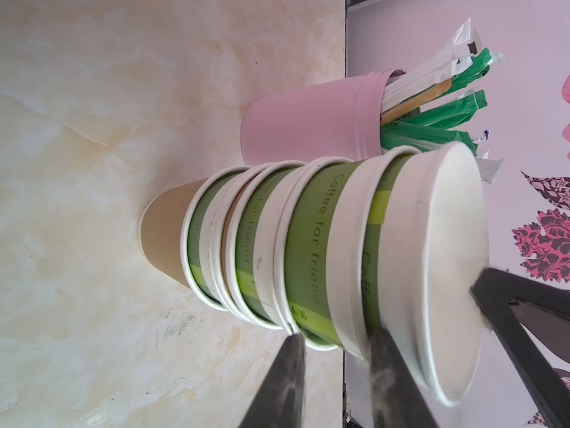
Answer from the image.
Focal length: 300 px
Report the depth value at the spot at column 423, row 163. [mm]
~98 mm
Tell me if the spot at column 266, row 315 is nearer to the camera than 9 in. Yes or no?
yes
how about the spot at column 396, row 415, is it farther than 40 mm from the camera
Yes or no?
yes
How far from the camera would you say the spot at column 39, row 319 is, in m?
~0.220 m
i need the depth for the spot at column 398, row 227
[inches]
~3.6 in
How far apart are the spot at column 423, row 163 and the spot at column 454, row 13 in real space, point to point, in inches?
~17.7 in
